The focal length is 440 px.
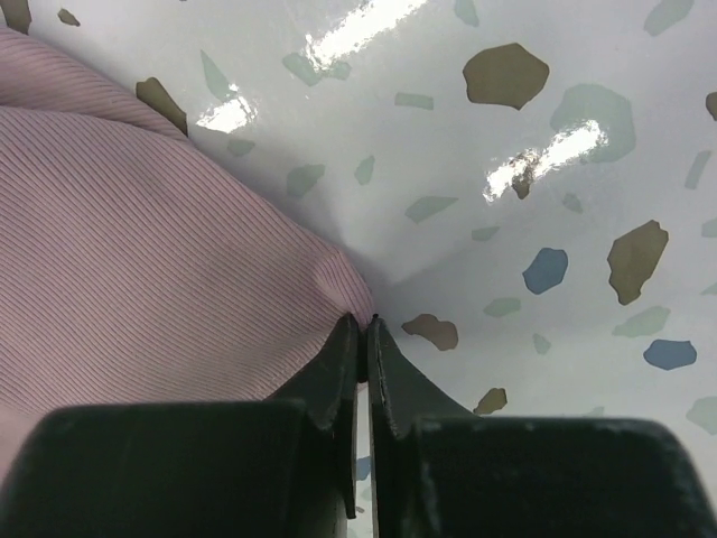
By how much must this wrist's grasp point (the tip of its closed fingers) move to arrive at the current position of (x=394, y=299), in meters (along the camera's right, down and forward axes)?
(0.010, -0.010, -0.003)

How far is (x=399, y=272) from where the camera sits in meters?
0.142

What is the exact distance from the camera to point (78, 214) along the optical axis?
12.7cm

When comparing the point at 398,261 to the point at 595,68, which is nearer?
the point at 595,68

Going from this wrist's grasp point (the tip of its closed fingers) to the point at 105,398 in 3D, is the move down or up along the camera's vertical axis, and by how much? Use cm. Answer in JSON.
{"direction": "down", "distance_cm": 2.4}

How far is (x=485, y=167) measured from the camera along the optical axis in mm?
125

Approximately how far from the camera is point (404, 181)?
129 millimetres

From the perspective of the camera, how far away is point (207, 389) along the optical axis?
151 millimetres

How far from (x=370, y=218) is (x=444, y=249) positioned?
0.98 inches

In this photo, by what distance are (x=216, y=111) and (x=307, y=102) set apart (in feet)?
0.090

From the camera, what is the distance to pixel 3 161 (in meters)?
0.120

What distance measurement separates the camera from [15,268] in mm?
135

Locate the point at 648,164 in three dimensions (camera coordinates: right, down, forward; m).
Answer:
(0.076, -0.030, 0.119)

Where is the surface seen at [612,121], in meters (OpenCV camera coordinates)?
(0.065, -0.041, 0.115)

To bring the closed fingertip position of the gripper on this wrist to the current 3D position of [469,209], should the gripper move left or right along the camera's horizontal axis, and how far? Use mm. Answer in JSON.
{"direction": "right", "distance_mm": 32}

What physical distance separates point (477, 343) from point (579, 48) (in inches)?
3.56

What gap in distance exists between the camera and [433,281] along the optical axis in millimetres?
142

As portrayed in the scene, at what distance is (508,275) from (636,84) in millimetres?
61

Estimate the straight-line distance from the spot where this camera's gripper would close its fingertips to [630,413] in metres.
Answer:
0.098

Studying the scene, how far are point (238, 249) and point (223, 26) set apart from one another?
0.201 feet

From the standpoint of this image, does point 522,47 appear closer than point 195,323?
Yes

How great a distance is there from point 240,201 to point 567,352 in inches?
4.54

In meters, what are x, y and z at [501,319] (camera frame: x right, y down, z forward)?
(0.044, 0.014, 0.144)

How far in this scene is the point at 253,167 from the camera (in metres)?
0.134
